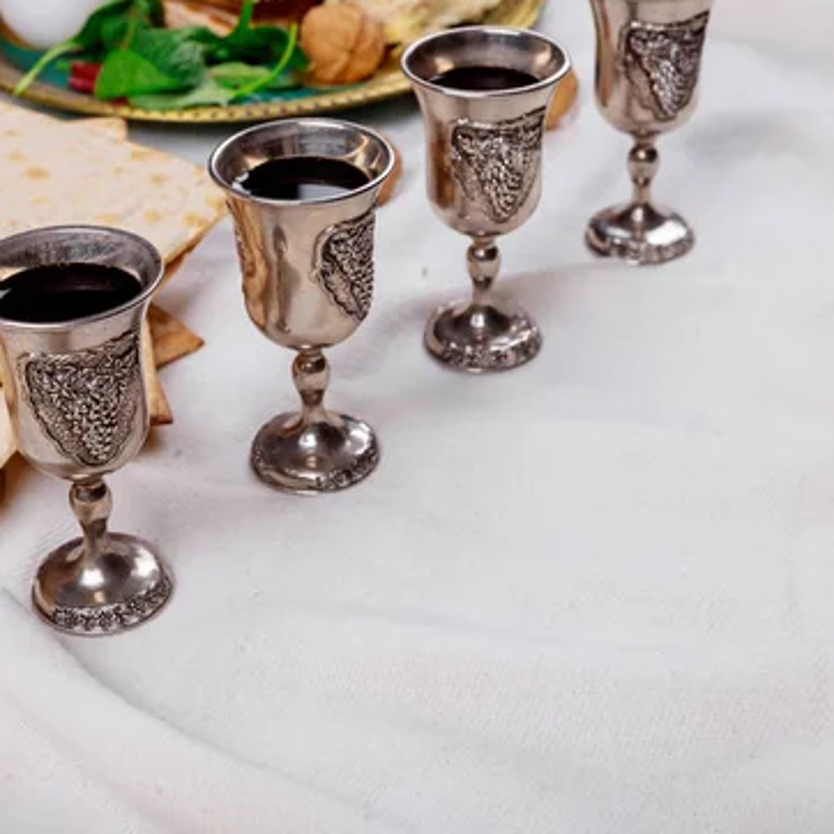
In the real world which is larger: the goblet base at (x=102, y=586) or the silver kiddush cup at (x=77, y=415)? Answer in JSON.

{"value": "silver kiddush cup"}

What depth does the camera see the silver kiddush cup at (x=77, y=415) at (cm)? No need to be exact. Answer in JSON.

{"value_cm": 73}

